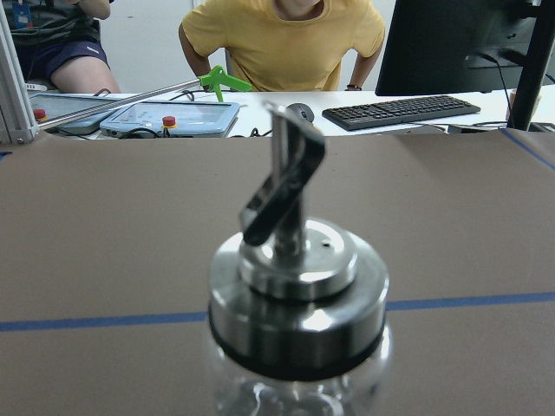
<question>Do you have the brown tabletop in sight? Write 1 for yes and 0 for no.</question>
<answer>1</answer>
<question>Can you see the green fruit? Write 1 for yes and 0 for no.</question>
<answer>0</answer>
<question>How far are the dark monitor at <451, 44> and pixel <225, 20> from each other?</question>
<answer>approximately 31.6 in</answer>
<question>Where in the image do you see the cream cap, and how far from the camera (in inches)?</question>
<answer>not found</answer>
